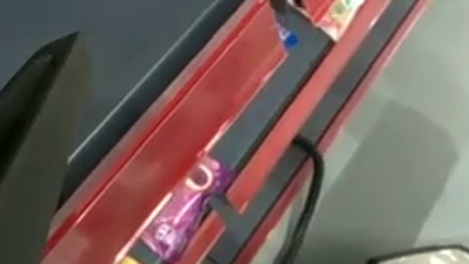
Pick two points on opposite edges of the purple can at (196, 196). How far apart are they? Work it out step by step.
True span ≈ 10.6 cm
Edge pixels: (156, 251), (219, 165)
Span in pixels = √((219 − 156)² + (251 − 165)²) = 107 px
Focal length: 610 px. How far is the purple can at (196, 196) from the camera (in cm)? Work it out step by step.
Distance from the camera = focal length × true span / span in pixels = 610 × 10.6 / 107 = 60.4 cm
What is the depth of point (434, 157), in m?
1.249
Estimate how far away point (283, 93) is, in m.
0.697
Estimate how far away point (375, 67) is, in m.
1.234
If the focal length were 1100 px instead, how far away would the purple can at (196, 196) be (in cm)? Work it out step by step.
Distance from the camera = focal length × true span / span in pixels = 1100 × 10.6 / 107 = 109.0 cm
